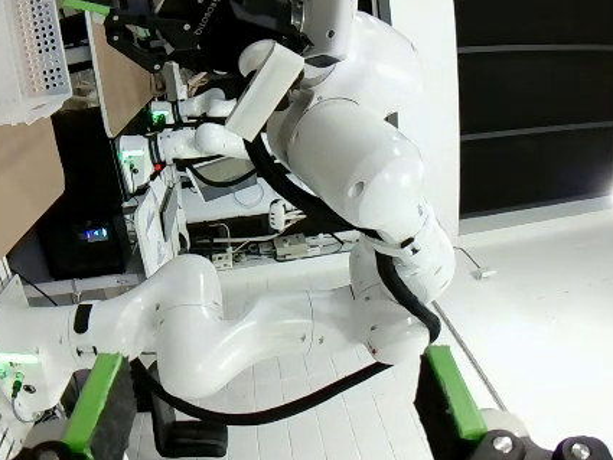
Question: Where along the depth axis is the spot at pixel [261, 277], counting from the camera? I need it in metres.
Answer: 4.81

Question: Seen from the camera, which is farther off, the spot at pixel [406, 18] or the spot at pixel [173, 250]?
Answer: spot at pixel [406, 18]

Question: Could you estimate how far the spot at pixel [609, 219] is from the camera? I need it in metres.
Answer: 5.34

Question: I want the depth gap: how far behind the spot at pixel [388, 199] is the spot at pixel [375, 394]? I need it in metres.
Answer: 2.94

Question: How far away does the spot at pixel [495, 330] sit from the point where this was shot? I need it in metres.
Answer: 3.95

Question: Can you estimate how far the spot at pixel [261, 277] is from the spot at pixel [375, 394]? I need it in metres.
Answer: 1.80

